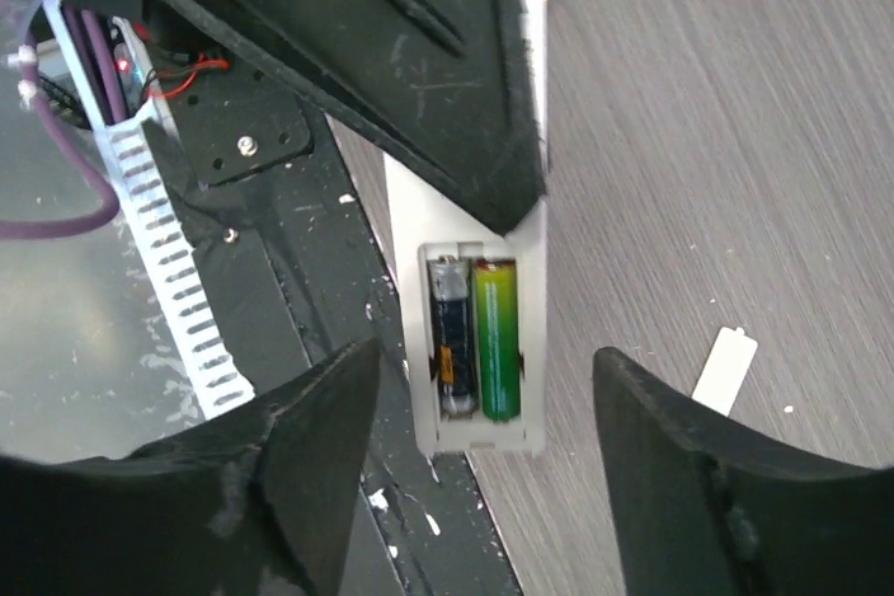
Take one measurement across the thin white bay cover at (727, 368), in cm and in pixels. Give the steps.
True size ~ 2.6 cm
Endpoints: (706, 360), (744, 376)
Size in pixels = sqrt((744 - 706)**2 + (376 - 360)**2) = 41 px
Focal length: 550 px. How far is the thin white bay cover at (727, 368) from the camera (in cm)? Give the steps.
Distance from the camera = focal length * true size / size in pixels = 550 * 2.6 / 41 = 34.9 cm
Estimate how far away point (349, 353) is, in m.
0.13
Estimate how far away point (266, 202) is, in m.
0.32
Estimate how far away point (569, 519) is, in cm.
32.3
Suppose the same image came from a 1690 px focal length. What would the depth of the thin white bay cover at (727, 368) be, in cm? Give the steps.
Distance from the camera = focal length * true size / size in pixels = 1690 * 2.6 / 41 = 107.2 cm
